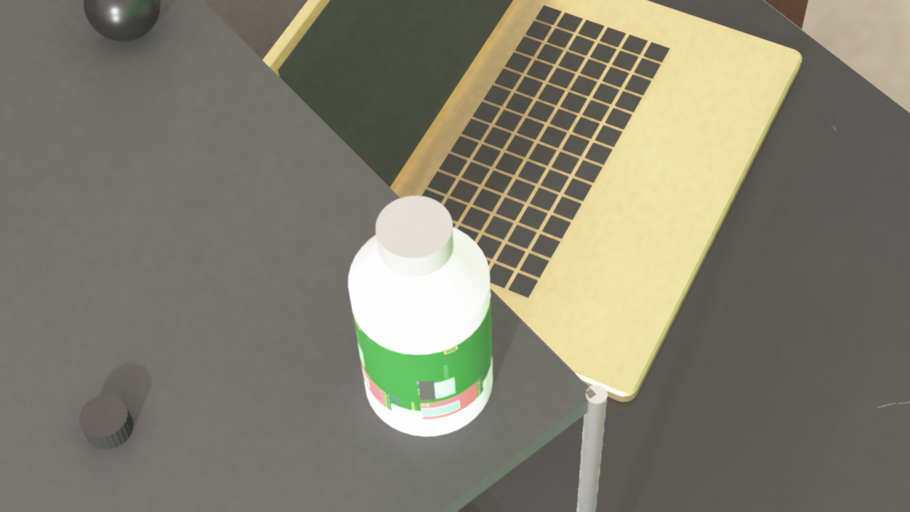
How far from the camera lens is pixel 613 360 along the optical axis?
1044mm

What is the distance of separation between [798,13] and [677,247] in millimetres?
1335

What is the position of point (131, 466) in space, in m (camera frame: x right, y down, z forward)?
(-0.142, 0.092, 0.663)

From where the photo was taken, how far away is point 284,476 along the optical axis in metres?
0.657

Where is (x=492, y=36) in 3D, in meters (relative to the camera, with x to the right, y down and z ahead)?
(0.030, -0.177, 1.214)

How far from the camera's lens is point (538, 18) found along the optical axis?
1.227 m

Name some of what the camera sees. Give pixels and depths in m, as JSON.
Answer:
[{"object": "laptop", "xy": [553, 146], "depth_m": 1.153}]

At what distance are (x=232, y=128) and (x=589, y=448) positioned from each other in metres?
0.243

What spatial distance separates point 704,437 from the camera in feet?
3.351

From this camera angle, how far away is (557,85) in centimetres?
118.7

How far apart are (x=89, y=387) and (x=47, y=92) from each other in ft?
0.602

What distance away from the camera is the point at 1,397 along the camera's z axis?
68.5cm

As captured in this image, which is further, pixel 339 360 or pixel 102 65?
pixel 102 65

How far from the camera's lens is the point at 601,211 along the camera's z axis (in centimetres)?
111.7

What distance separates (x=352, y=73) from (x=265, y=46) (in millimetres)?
236

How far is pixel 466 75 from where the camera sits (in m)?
1.192

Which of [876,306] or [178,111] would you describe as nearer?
[178,111]

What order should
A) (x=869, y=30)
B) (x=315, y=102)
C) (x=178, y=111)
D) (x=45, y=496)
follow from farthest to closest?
1. (x=869, y=30)
2. (x=315, y=102)
3. (x=178, y=111)
4. (x=45, y=496)
